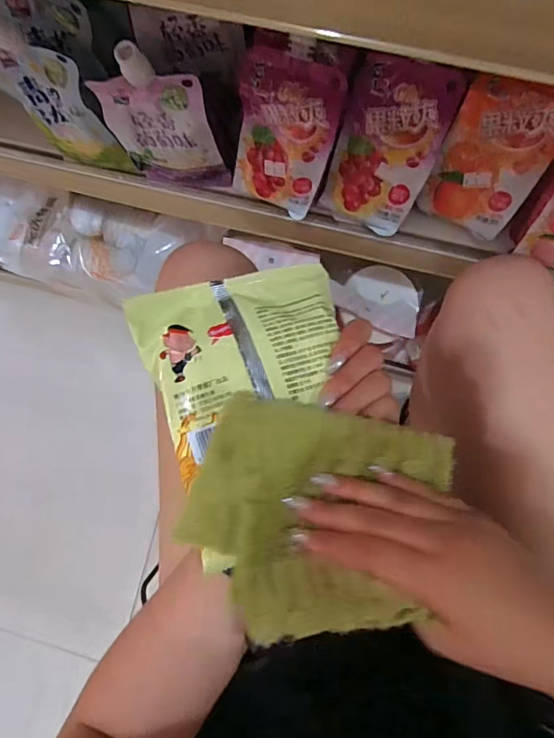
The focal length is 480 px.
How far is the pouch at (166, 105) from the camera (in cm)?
38.0
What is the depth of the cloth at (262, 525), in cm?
26.5
